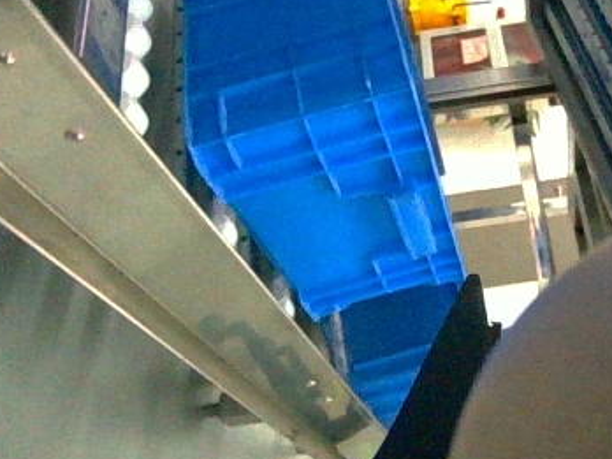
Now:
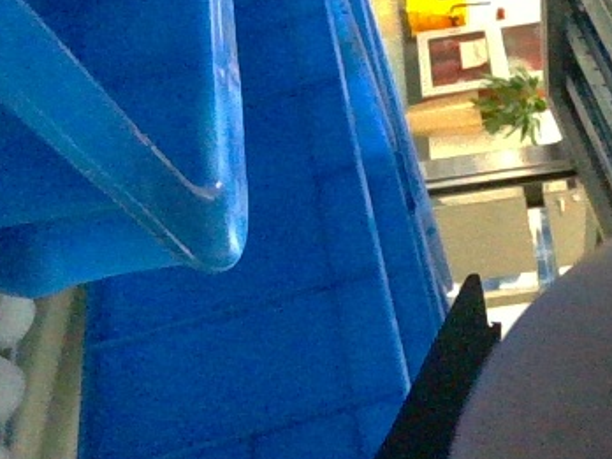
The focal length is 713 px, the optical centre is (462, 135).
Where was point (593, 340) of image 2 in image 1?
on the gripper
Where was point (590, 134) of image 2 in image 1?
[565, 48]
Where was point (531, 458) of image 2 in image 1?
on the gripper
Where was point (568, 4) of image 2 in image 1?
out of view
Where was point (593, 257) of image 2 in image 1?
on the gripper
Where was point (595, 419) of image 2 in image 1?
on the gripper
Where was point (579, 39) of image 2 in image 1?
out of view
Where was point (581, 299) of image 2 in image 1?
on the gripper
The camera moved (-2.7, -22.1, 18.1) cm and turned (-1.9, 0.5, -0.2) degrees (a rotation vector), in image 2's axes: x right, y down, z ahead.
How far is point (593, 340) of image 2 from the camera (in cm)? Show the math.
In image 1: it moves with the camera, so can't triangulate
Depth ≈ 7.7 cm
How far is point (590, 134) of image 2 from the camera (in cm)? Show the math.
In image 1: (565, 48)
Lens distortion: small
With the camera's turn undone = (565, 48) rotated by (1.9, -0.5, 0.2) degrees = (559, 24)
Shift in y = 24 − 134 = -110 px
Pixels from centre = 24 − 135 = -111 px
Depth = (focal length × move down − pixels from centre × move ahead) / shift = (713 × (-22.1) − (-111) × 18.1) / (-110) = (-15757.3 − (-2009.1)) / (-110) = -13748.2 / (-110) = 125.0 cm
